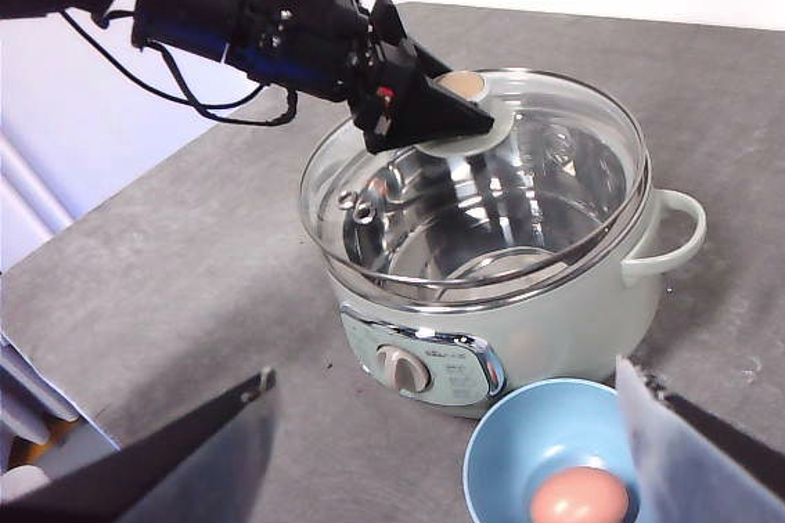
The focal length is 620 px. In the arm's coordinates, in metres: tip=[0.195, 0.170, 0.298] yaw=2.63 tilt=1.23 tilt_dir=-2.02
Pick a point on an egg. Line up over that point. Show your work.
Egg: at (578, 507)
Spot straight below the gripper: below the picture
Offset right in the picture: about 0.029 m
Offset up in the picture: about 0.097 m
Picture right, in the arm's axes = (cos(yaw), sin(yaw)) = (cos(2.63), sin(2.63)) = (-0.872, 0.490)
Picture up, in the arm's axes = (-sin(yaw), cos(yaw)) = (-0.490, -0.872)
Move = offset right * picture right + offset up * picture up = 0.029 * (-0.872, 0.490) + 0.097 * (-0.490, -0.872) = (-0.073, -0.070) m
Goal = tip + move = (0.195, 0.170) + (-0.073, -0.070) = (0.122, 0.100) m
Length of the move = sqrt((-0.073)^2 + (-0.070)^2) = 0.101 m
Already lined up (within 0.02 m)? 0.101 >= 0.02, so no
